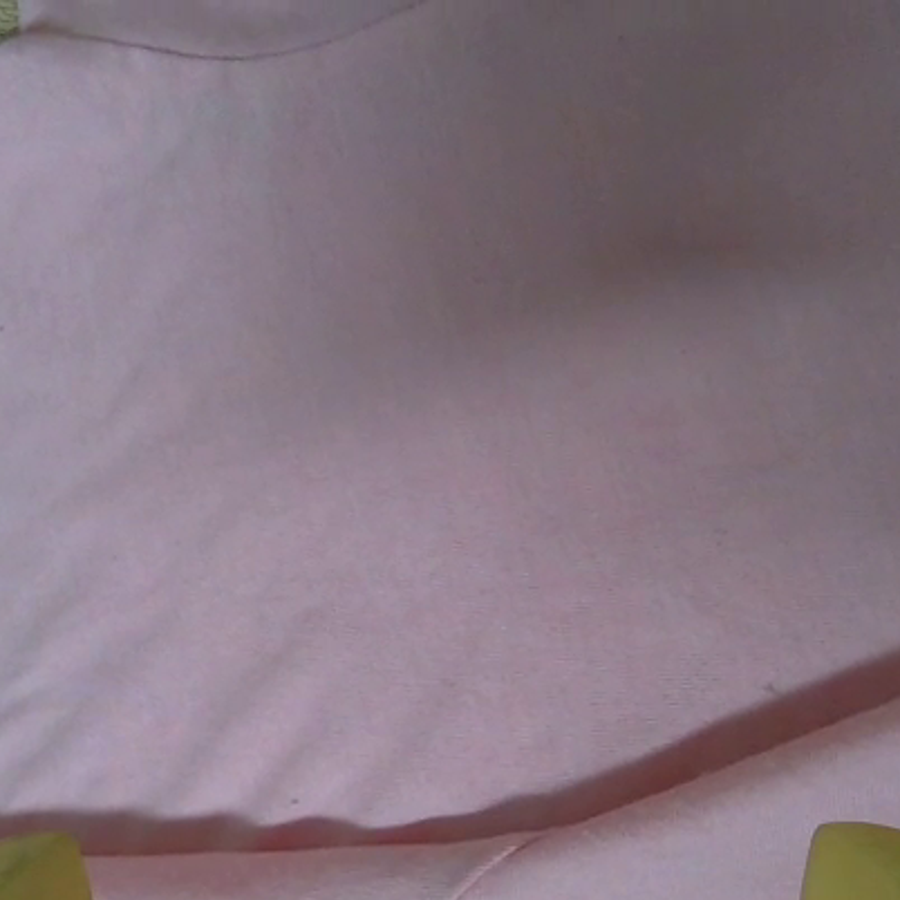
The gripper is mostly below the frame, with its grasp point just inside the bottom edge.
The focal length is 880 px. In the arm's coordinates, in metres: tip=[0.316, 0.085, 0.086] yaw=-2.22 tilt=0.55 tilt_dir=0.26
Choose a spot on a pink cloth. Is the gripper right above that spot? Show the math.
Pink cloth: pixel (401, 442)
Spot straight below the gripper: (617, 688)
Gap right in the picture ≈ -0.042 m
Gap up in the picture ≈ 0.046 m
Picture right, in the arm's axes = (cos(yaw), sin(yaw)) = (cos(-2.22), sin(-2.22)) = (-0.605, -0.797)
Picture up, in the arm's axes = (-sin(yaw), cos(yaw)) = (0.797, -0.605)
Move = gap right × picture right + gap up × picture up = -0.042 × (-0.605, -0.797) + 0.046 × (0.797, -0.605) = (0.062, 0.006) m
New position = tip + move = (0.316, 0.085) + (0.062, 0.006) = (0.378, 0.091) m
Distance to move = √(0.062² + 0.006²) = 0.062 m
Lined up (within 0.02 m)? 0.062 ≥ 0.02, so no
